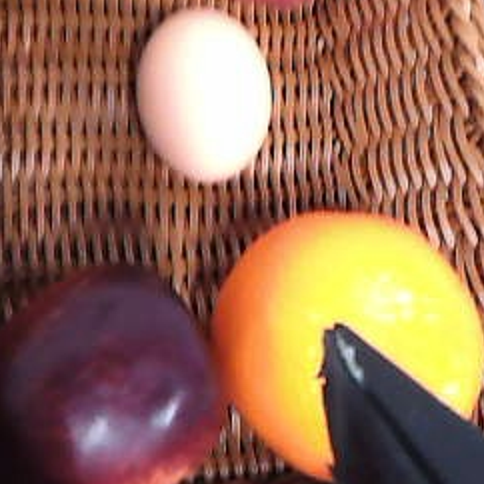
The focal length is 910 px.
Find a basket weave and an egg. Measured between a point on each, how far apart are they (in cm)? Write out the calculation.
Basket weave: pixel (17, 177), depth ~ 29.5 cm
Egg: pixel (205, 97), depth ~ 28.4 cm
Offset in the image plane ~ 6.6 cm
Depth offset = 29.5 - 28.4 = 1.1 cm
Distance = sqrt(offset in the image plane**2 + depth offset**2) = sqrt(6.6**2 + 1.1**2) = 6.7 cm
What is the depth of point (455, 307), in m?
0.257
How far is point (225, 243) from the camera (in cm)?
31.1
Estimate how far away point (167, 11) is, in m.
0.336
